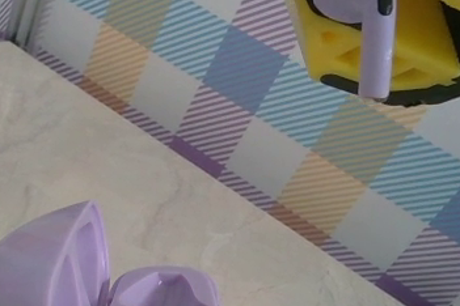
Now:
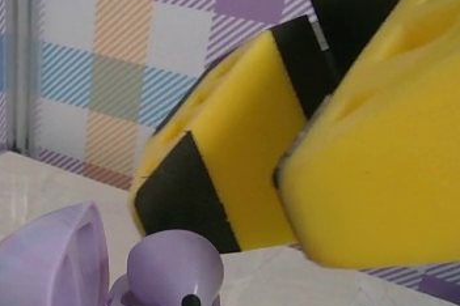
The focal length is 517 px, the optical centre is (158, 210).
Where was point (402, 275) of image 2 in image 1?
[365, 269]
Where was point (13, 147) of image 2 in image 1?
[12, 37]
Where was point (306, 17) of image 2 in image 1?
moved
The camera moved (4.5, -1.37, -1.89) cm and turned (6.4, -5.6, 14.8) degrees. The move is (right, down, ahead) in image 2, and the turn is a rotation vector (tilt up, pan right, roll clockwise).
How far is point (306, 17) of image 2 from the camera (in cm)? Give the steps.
In image 1: it moved, so can't triangulate
Depth ≈ 13.2 cm
